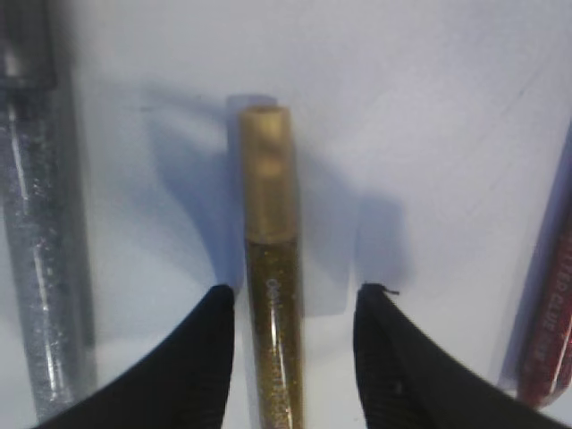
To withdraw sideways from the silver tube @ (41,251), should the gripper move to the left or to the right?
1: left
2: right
2
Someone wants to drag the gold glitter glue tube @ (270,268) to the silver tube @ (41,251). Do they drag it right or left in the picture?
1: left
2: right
1
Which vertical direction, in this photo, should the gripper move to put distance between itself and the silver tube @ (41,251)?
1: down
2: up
1
